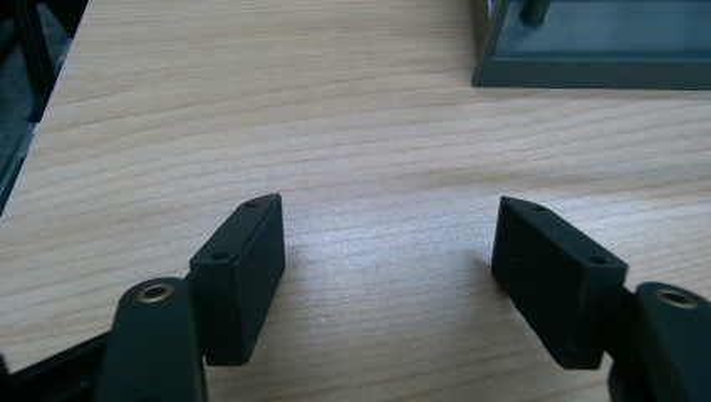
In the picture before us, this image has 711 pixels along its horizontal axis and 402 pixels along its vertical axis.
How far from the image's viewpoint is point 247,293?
0.07 meters

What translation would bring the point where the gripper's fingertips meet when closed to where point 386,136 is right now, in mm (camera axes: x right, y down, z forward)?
(2, -32, 23)

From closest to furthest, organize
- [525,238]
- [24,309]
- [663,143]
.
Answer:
[525,238] → [24,309] → [663,143]

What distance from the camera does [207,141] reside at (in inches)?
5.32

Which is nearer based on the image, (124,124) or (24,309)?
(24,309)

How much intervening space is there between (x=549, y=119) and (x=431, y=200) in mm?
61

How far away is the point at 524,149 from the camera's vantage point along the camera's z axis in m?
0.13

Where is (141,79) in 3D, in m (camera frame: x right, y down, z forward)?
(-0.089, -0.051, 0.150)

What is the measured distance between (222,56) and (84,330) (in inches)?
4.53

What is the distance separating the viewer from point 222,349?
0.07m

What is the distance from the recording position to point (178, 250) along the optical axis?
0.376 ft

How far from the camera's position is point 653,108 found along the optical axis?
14.4cm

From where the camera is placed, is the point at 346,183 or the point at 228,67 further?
the point at 228,67

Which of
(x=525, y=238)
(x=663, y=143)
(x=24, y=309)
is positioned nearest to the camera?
(x=525, y=238)

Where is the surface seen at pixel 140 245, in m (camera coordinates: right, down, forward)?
(-0.069, 0.014, 0.115)

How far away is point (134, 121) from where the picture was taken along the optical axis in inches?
5.48

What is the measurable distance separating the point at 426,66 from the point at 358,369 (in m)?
0.12

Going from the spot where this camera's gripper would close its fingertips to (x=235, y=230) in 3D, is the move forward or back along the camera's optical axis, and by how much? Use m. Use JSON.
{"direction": "back", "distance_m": 0.040}

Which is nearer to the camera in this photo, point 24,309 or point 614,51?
point 24,309

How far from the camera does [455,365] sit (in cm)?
9.9

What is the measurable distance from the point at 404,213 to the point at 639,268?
0.245ft

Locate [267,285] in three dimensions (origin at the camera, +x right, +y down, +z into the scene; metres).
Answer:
(-0.020, 0.019, 0.081)

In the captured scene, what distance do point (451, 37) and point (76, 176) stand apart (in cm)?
16.0

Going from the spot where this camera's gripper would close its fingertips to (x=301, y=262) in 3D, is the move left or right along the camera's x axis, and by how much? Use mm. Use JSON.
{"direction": "left", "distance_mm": 27}

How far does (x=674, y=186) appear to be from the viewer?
0.13m

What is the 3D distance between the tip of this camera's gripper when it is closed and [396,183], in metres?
0.02

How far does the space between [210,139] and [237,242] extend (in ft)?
0.26
